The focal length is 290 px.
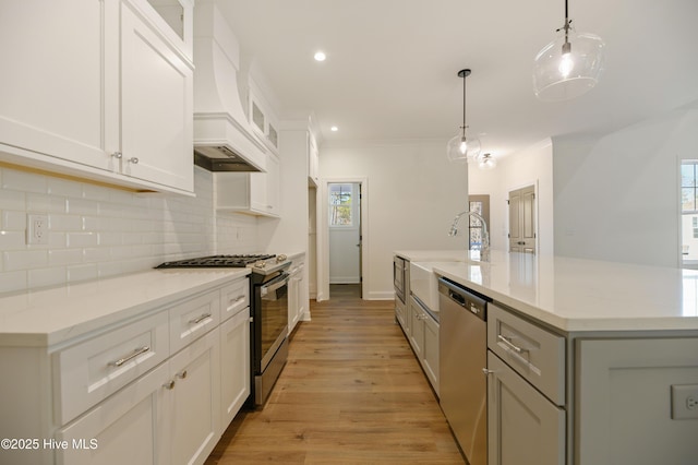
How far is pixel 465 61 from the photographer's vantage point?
2.78 metres

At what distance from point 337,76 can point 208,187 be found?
5.70 ft

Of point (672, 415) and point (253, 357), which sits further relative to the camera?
point (253, 357)

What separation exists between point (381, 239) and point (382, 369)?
9.53ft

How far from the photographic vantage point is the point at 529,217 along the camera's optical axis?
6008mm

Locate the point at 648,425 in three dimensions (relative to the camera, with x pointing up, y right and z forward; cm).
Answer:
(-48, 75, 72)

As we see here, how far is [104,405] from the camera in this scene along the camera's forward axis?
77 cm

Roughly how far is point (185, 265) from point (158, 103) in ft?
3.07

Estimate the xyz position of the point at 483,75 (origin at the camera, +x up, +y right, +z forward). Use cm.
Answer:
(167, 144, 307)

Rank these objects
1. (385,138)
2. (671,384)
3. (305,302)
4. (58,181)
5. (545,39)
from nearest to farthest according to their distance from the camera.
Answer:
(671,384), (58,181), (545,39), (305,302), (385,138)

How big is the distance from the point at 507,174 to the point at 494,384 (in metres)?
6.88

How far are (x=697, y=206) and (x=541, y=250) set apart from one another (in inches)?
102

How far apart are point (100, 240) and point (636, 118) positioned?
6.63 meters

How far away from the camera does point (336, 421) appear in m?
1.75

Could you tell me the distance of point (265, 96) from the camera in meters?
3.19

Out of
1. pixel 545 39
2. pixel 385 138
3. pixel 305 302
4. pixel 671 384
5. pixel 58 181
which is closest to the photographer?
pixel 671 384

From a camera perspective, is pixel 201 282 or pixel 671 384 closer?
pixel 671 384

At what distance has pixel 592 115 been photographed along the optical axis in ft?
14.0

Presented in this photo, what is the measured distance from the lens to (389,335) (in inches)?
126

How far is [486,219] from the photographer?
7504 mm

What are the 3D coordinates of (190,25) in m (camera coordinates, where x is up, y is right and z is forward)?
(1.23, -0.94, 1.71)

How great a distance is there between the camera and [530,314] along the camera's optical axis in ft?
2.68

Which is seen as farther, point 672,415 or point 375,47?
point 375,47
